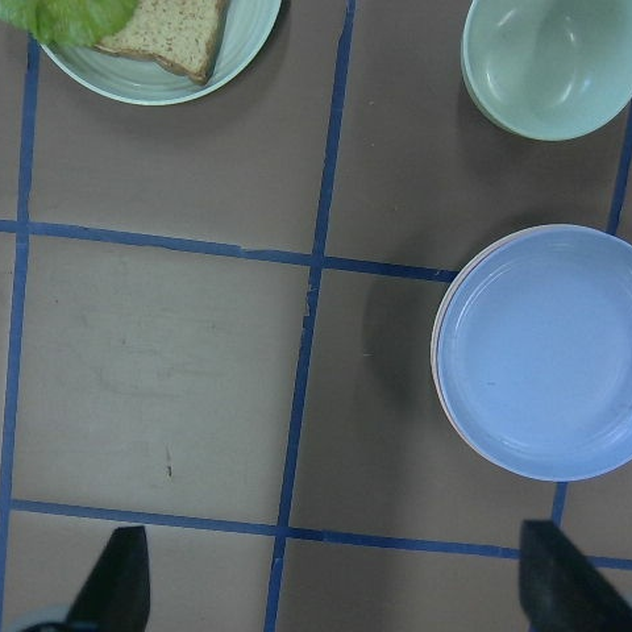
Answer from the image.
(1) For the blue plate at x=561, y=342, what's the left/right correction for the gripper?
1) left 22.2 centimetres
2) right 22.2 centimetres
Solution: 2
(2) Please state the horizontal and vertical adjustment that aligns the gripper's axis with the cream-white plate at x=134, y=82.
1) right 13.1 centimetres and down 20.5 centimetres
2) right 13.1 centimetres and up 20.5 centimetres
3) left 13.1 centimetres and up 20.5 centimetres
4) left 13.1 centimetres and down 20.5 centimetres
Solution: 3
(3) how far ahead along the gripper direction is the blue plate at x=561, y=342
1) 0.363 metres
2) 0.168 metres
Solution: 1
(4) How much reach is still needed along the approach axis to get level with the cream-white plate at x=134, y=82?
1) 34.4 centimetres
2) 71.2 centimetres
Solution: 1
